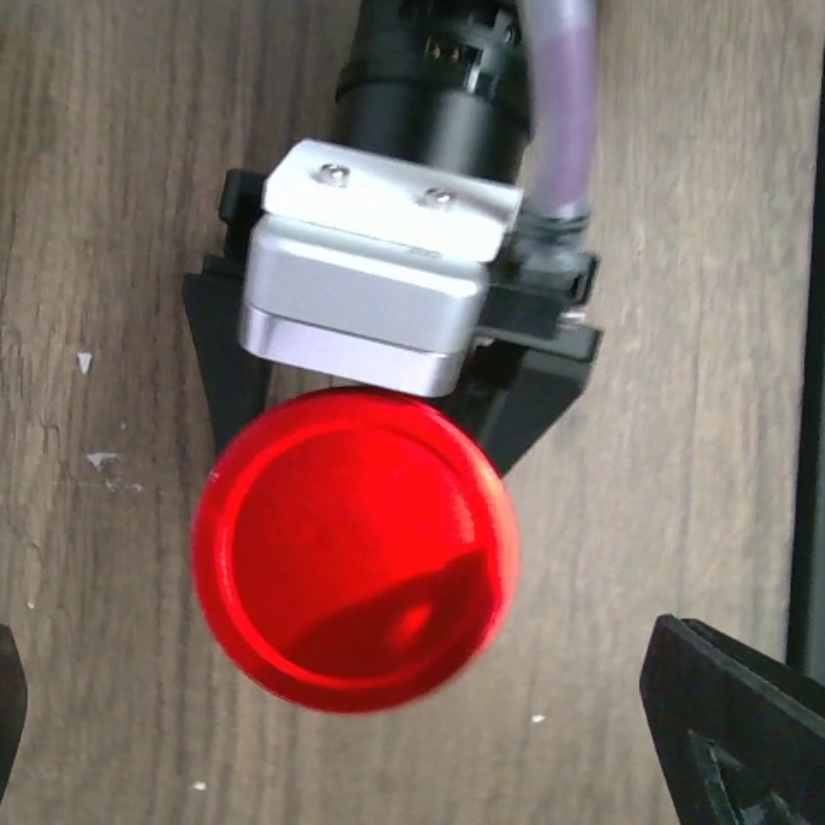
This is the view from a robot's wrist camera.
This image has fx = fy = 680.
[INFO] fingertip-to-red lid near (354, 533) distance: 0.037 metres
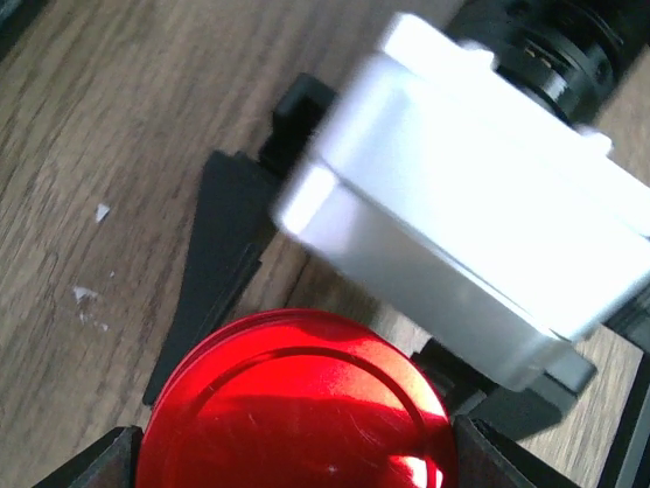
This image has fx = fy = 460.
[INFO] fingertip-to-red lid near (298, 438) distance: 0.011 metres
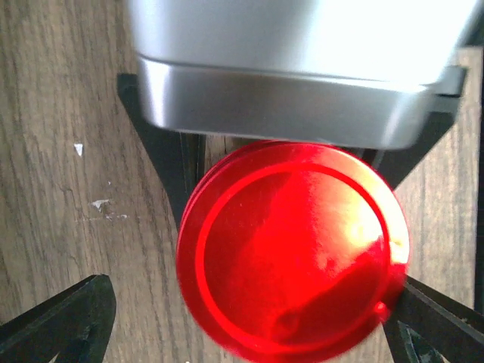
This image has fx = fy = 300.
[INFO] fingertip-to-red lid near (293, 251) distance: 0.028 metres
